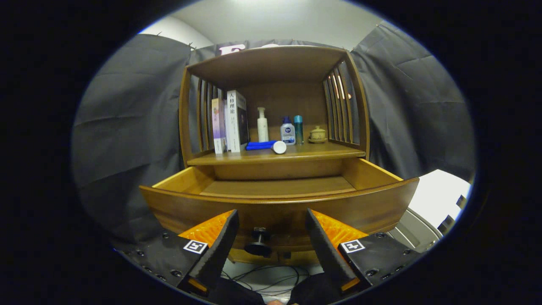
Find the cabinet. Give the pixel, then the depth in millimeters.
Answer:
(273, 63), 394 millimeters

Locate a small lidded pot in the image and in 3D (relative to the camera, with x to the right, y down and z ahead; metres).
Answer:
[317,134], at (0.182, -0.115, 0.560)

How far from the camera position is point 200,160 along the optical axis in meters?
0.380

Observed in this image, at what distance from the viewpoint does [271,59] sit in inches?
14.19

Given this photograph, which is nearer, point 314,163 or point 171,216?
point 171,216

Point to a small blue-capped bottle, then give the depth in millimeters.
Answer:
(288,132), 560 millimeters

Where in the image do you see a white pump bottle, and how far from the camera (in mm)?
(262, 125), 566 mm

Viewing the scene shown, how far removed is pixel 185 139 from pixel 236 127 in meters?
0.187

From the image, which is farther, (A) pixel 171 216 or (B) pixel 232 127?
(B) pixel 232 127

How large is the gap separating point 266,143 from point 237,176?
0.592 feet

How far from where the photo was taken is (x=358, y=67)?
94.0 cm

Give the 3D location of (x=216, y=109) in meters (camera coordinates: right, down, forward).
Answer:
(-0.217, -0.210, 0.457)

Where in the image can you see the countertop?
[271, 154]

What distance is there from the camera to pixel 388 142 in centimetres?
73.9

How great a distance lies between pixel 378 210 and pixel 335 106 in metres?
0.485

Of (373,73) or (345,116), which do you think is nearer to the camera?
(345,116)

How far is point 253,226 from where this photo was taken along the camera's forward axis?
0.160 metres

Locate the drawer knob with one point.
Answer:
(258, 242)

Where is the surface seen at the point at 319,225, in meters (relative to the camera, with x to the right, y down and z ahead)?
(0.040, 0.069, 0.105)

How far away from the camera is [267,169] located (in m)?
0.462

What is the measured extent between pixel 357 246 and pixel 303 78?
701 millimetres

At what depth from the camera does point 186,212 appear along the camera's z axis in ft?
0.542

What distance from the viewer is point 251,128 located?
66.7cm
